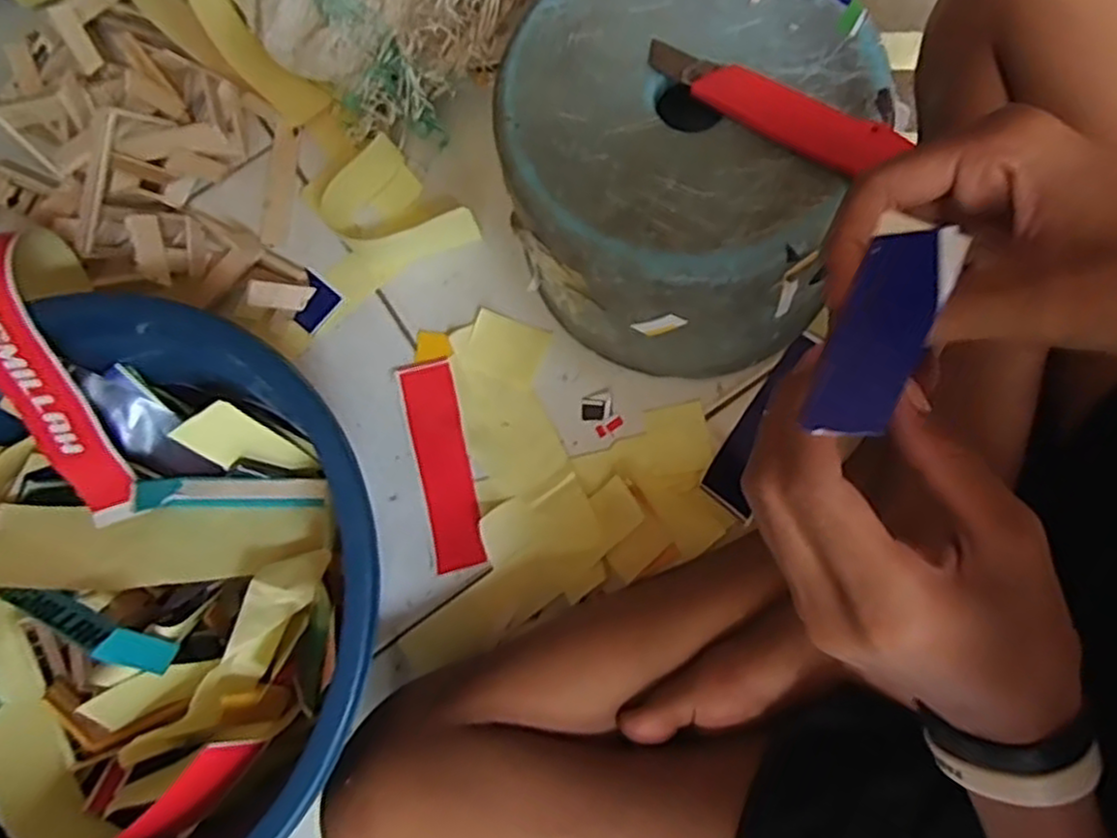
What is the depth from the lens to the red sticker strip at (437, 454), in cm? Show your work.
Edge pixels: (422, 362), (464, 571)
Actual size parallel to the image plane ~ 15.9 cm
Apparent size = sqrt((464 - 422)**2 + (571 - 362)**2) = 213 px
Focal length ~ 730 px
Depth = focal length * actual size / apparent size = 730 * 15.9 / 213 = 54.5 cm
